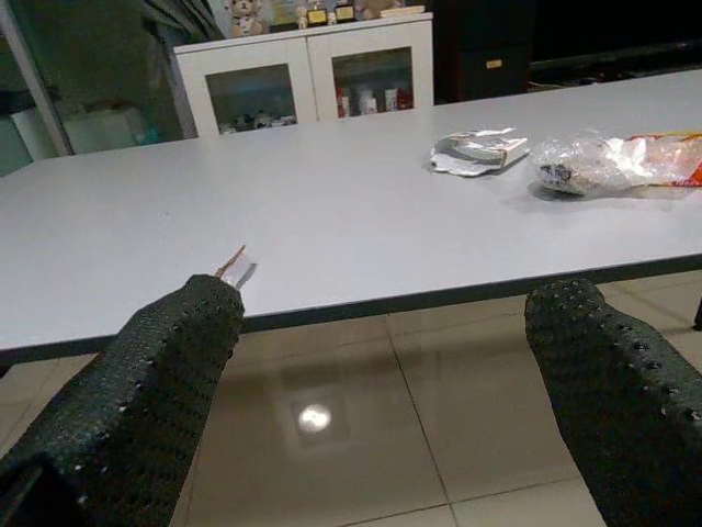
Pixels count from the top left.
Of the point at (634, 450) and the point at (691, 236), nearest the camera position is the point at (634, 450).
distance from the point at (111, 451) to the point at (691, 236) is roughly 0.46 m
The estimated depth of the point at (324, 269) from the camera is 0.40 m.
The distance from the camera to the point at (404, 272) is 0.38 m.
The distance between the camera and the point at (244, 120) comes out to 1.37 m.
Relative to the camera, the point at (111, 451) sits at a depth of 0.06 m.
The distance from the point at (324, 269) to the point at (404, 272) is 0.07 m.
